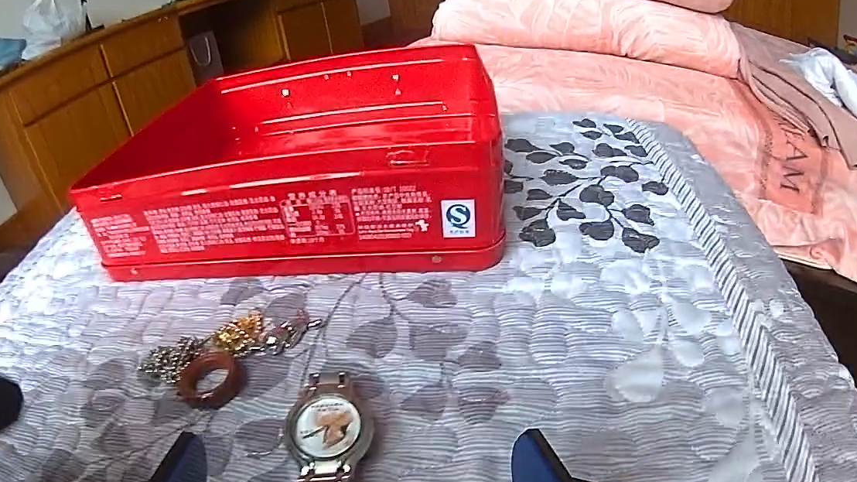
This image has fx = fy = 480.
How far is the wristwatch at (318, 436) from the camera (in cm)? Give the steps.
True size ~ 3.0 cm
Edges: (286, 438), (374, 434)
Apparent size = sqrt((374 - 286)**2 + (438 - 434)**2) = 88 px
Depth = focal length * true size / apparent size = 480 * 3.0 / 88 = 16.4 cm
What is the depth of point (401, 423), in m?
0.172
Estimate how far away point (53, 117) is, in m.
1.249
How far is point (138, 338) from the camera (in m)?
0.237
